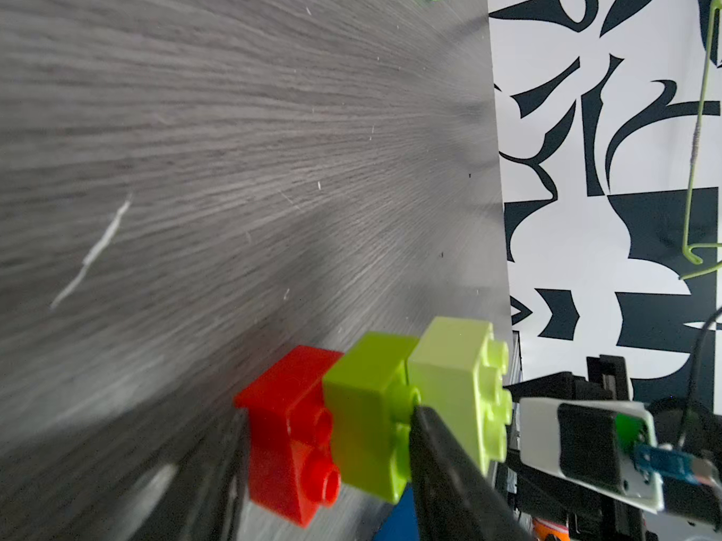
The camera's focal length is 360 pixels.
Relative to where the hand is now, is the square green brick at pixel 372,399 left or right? Right.
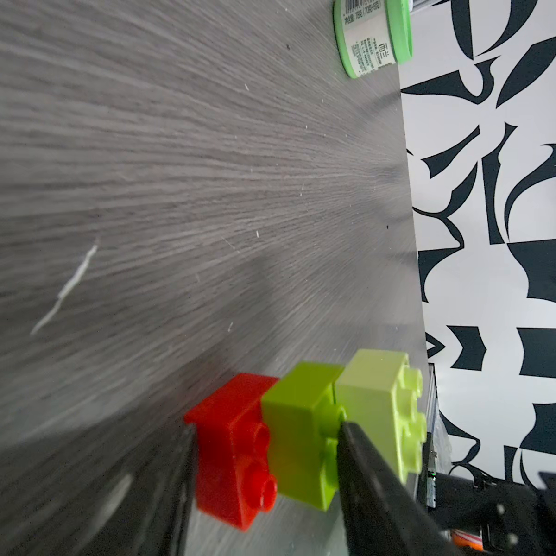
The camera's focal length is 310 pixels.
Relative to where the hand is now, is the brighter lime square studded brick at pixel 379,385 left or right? Right.
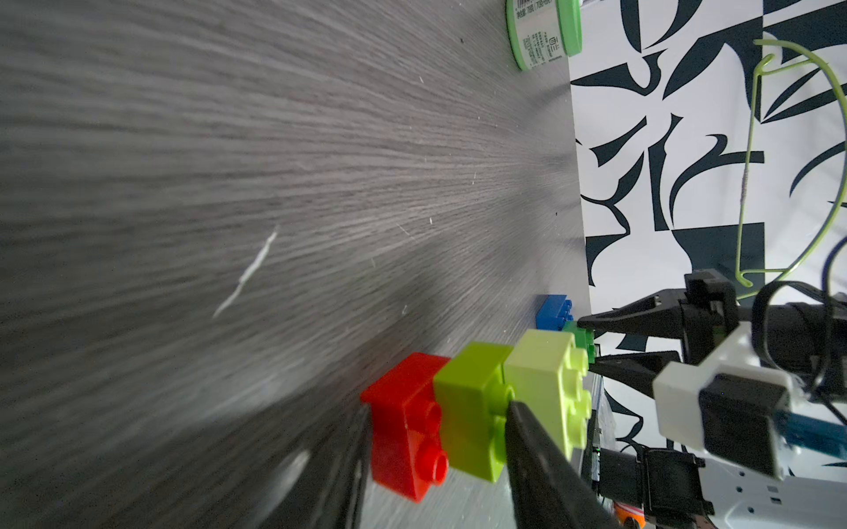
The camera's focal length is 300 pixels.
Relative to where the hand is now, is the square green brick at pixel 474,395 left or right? Right.
